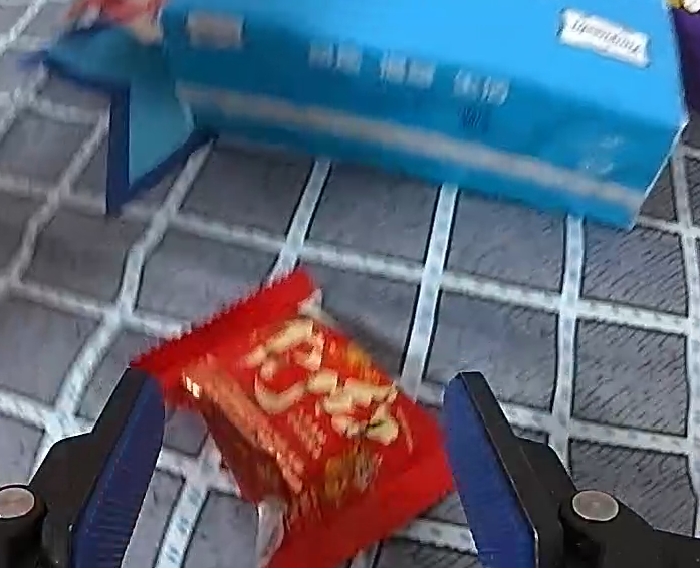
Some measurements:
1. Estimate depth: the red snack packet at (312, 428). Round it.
0.13m
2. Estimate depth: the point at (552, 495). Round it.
0.08m
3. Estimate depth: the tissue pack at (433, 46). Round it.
0.15m
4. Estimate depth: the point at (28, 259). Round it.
0.18m
